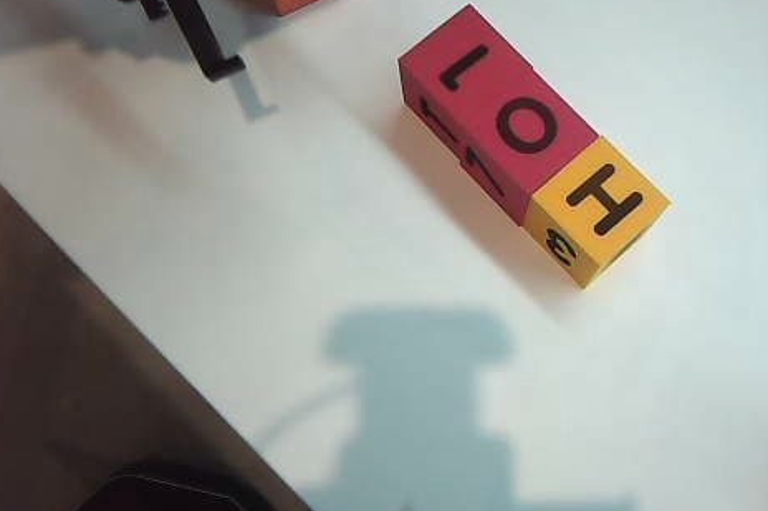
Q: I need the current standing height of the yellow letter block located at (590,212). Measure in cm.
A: 6.7 cm
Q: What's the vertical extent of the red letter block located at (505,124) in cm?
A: 6.7 cm
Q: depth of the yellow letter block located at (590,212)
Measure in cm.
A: 35.2 cm
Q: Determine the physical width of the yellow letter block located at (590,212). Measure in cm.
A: 6.2 cm
